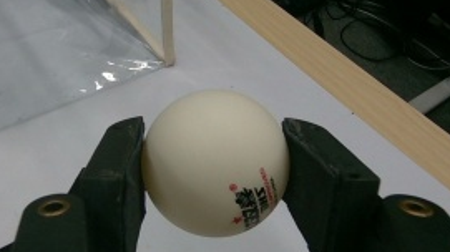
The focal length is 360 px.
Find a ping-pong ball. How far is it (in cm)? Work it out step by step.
Pixel: (215, 148)
Opposite edges: (215, 90), (215, 236)
Apparent size = 236 - 90 = 146 px
True size ~ 3.6 cm
Distance from the camera = focal length * true size / apparent size = 360 * 3.6 / 146 = 8.9 cm
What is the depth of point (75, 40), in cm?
36.1
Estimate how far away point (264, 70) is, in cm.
36.7
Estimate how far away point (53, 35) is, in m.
0.361
